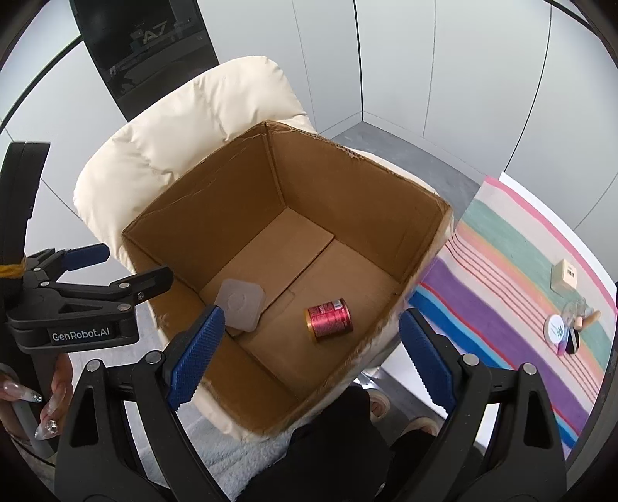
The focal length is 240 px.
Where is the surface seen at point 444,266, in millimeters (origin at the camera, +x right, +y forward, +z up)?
(218, 342, -35)

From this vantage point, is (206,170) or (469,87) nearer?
(206,170)

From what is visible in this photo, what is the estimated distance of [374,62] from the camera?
928mm

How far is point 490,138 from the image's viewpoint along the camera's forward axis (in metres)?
0.742

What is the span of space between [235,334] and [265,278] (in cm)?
11.5

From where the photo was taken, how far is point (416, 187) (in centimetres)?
22.7

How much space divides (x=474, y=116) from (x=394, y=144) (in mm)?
506

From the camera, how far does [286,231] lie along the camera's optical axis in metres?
0.471

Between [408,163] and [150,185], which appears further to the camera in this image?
[408,163]

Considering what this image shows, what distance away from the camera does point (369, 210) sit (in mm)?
316

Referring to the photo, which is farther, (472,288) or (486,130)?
(486,130)

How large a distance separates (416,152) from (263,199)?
104.7 cm

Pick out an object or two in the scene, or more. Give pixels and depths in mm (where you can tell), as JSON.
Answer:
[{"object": "striped cloth", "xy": [513, 309]}, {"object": "open box", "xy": [347, 201], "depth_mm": 337}, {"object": "small red metal can", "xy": [328, 319], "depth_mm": 320}, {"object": "small beige box", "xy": [565, 275]}, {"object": "round white disc", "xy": [556, 328]}]

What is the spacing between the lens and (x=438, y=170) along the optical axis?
1043mm

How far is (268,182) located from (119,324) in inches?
14.53

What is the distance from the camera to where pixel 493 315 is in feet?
0.950

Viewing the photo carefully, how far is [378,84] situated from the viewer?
3.379 ft

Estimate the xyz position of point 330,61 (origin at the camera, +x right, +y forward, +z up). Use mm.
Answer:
(100, 891, 884)
